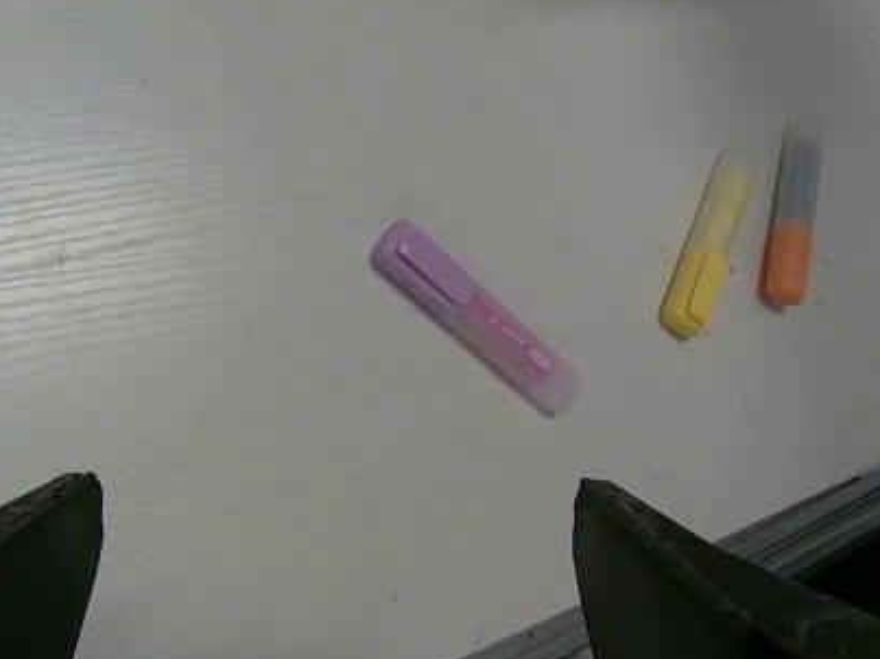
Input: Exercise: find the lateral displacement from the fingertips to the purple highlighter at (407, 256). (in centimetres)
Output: Probably 2.2 cm to the right.
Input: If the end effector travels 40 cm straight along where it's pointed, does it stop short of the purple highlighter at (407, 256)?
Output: No
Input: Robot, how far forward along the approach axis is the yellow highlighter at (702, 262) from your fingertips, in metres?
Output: Still 0.258 m.
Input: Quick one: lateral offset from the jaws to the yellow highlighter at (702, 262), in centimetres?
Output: 18.0 cm to the right, roughly.
